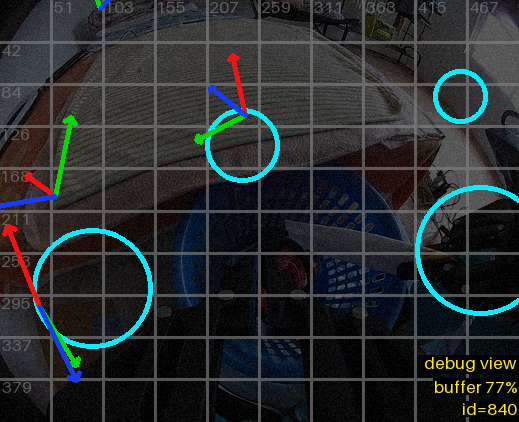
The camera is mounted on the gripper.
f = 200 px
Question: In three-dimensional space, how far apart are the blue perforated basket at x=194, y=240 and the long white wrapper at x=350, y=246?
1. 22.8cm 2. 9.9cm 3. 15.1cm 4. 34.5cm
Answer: 3. 15.1cm

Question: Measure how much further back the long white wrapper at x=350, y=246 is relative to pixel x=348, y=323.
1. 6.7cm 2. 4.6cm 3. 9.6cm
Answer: 3. 9.6cm

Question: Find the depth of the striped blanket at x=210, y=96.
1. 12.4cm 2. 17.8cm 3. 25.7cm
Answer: 2. 17.8cm

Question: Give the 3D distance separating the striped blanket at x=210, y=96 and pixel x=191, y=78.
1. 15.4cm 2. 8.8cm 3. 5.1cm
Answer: 3. 5.1cm

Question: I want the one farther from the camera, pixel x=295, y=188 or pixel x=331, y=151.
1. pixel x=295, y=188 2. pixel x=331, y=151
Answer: 1. pixel x=295, y=188

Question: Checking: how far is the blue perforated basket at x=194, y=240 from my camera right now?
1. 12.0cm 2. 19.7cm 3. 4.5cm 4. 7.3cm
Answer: 2. 19.7cm

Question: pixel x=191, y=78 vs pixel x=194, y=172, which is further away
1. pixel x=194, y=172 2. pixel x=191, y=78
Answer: 2. pixel x=191, y=78

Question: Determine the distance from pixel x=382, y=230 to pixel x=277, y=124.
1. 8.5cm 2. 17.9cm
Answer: 2. 17.9cm

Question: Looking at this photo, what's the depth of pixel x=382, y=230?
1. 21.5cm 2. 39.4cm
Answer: 1. 21.5cm

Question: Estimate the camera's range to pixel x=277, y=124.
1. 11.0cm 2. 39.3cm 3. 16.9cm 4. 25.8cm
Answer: 3. 16.9cm

